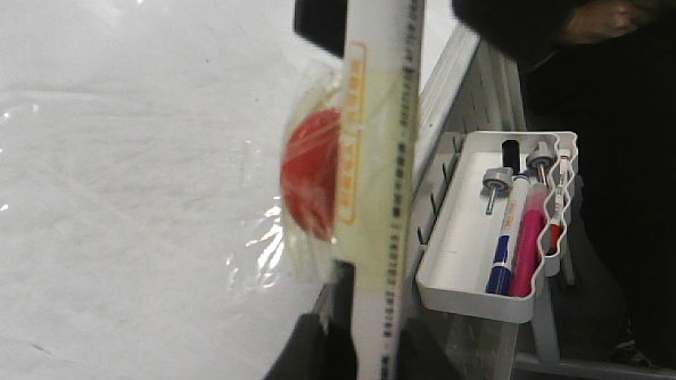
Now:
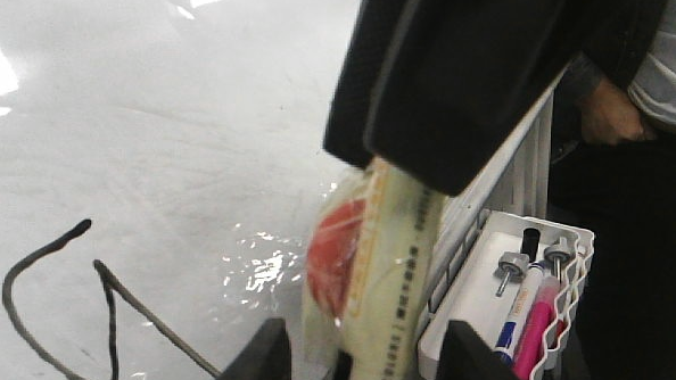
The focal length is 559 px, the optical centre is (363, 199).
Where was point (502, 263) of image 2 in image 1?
[486, 181]
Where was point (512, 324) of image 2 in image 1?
[506, 238]
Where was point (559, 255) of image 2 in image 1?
[541, 160]
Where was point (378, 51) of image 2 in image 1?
moved
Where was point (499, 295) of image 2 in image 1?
[488, 213]
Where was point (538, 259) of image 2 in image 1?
[522, 170]
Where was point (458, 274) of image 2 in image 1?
[443, 202]
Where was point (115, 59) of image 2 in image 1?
[10, 42]
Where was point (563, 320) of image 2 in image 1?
[559, 224]
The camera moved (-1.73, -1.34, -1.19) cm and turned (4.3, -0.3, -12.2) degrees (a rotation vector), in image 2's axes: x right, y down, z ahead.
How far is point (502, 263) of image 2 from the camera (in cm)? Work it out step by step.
Match in image 1: (486, 181)
Lens distortion: small
Without the rotation = (486, 181) rotated by (-4.3, 0.3, 12.2) degrees = (486, 249)
Parallax in x = 486 - 502 = -16 px
Pixels from centre = 486 - 363 = 123 px
Depth = (focal length · move right - pixels from centre · move ahead) / parallax = (559 · (-1.73) - 123 · (-1.19)) / (-16) = (-967.07 - (-146.37)) / (-16) = -820.7 / (-16) = 51.3 cm
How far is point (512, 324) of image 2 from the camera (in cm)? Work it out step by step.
Match in image 1: (506, 238)
Lens distortion: small
Without the rotation = (506, 238) rotated by (-4.3, 0.3, 12.2) degrees = (494, 310)
Parallax in x = 494 - 512 = -18 px
Pixels from centre = 494 - 363 = 131 px
Depth = (focal length · move right - pixels from centre · move ahead) / parallax = (559 · (-1.73) - 131 · (-1.19)) / (-18) = (-967.07 - (-155.89)) / (-18) = -811.18 / (-18) = 45.1 cm
